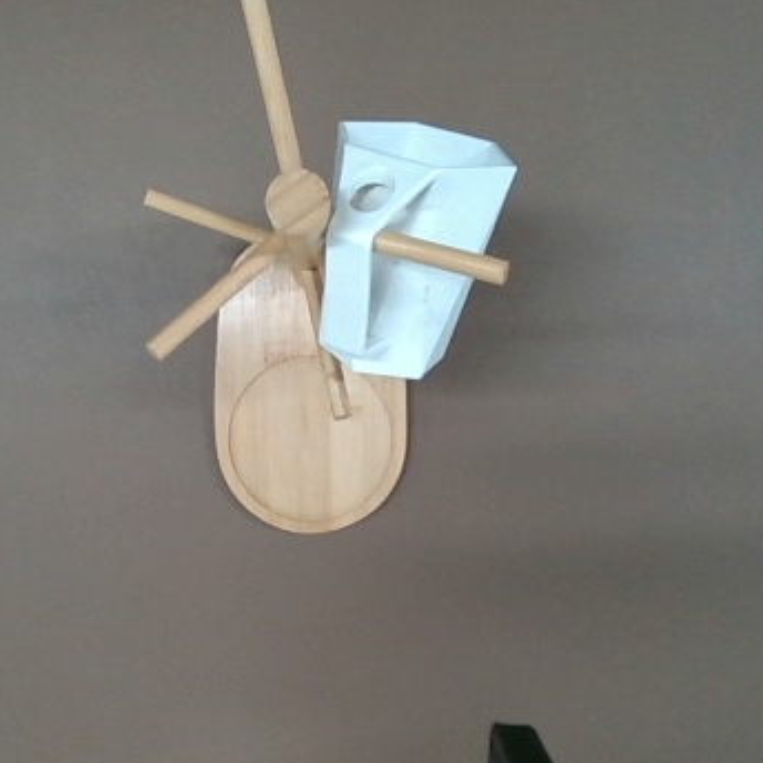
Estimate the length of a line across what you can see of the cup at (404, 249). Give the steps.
True size: about 6.6 cm
Edge pixels: (324, 243), (488, 257)
Size in the image = sqrt((488 - 324)^2 + (257 - 243)^2) = 165 px
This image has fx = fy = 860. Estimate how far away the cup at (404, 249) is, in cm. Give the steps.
Depth = focal length * true size / size in the image = 860 * 6.6 / 165 = 34.4 cm
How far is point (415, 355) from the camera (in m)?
0.391
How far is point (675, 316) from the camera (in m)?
0.611
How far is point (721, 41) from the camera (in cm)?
59.1
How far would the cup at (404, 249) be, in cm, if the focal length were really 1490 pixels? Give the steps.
Depth = focal length * true size / size in the image = 1490 * 6.6 / 165 = 59.6 cm
